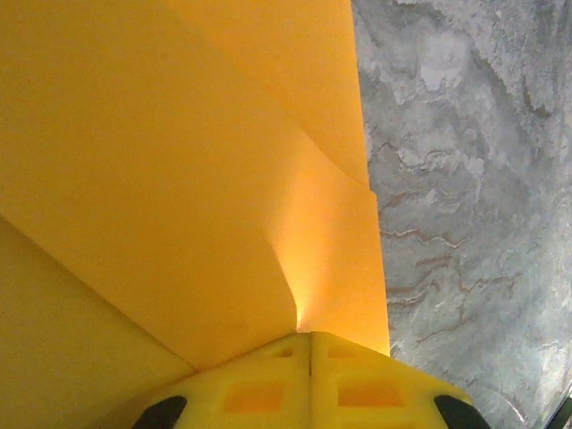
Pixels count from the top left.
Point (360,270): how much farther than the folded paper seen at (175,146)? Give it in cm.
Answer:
4.1
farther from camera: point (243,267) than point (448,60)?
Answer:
no
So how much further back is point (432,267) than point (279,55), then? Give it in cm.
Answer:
6.0
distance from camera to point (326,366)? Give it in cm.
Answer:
7.3
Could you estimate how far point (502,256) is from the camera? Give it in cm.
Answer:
16.7
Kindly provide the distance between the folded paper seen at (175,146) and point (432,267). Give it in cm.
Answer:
9.7
